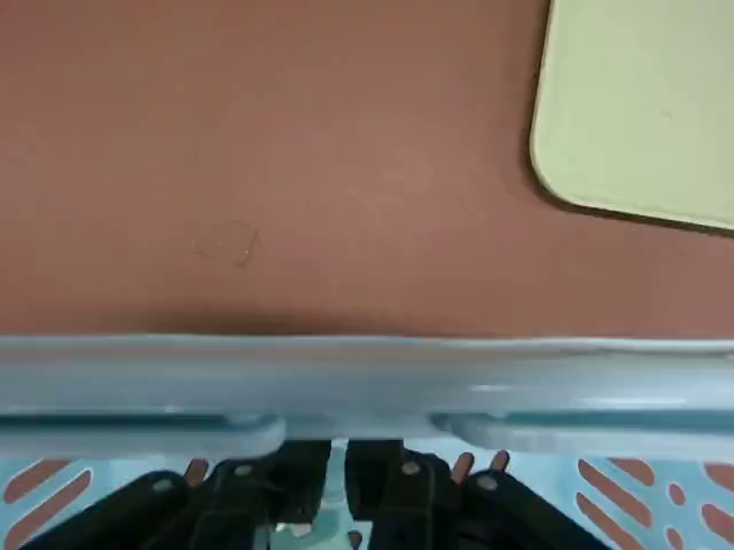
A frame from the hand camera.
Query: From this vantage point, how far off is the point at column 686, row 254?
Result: 10.5 inches
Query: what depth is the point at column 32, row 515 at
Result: 7.4 inches
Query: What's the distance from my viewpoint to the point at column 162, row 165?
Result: 9.3 inches
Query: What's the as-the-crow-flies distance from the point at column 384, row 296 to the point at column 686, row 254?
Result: 7.3 inches
